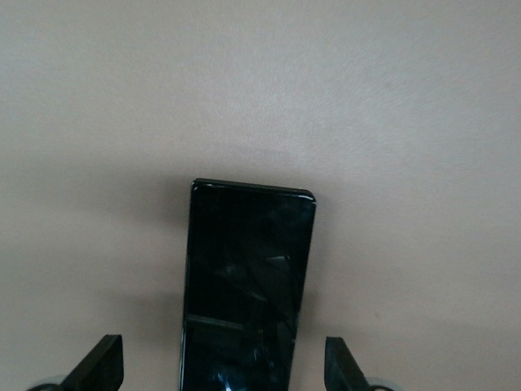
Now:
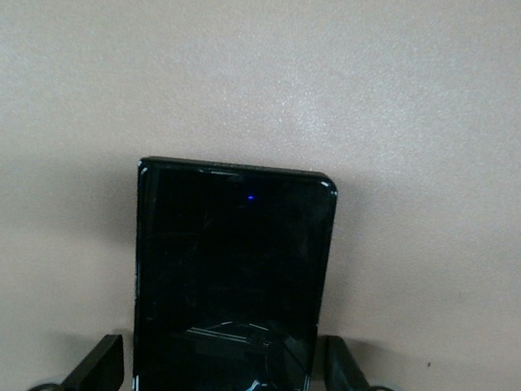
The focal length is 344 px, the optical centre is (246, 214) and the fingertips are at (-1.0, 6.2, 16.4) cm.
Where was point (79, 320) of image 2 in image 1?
[117, 285]
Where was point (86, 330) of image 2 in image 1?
[123, 292]
